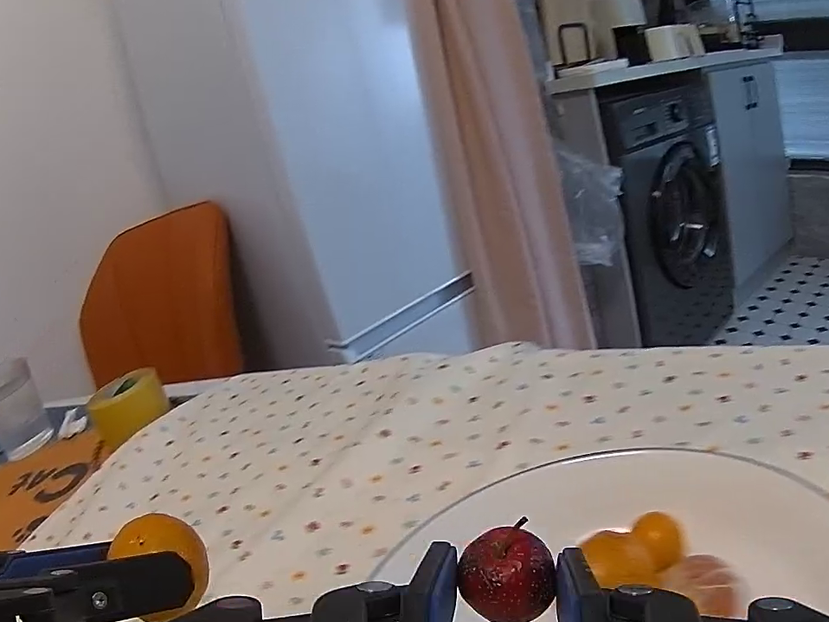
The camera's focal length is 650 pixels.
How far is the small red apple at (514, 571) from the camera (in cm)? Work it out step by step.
Physical size ≈ 2.0 cm
Edges: (469, 603), (547, 549)
Apparent size = √((547 - 469)² + (603 - 549)²) = 95 px
Depth = focal length × physical size / apparent size = 650 × 2.0 / 95 = 13.7 cm
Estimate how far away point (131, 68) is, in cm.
109.4
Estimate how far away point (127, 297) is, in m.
1.16
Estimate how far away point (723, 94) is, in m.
1.89
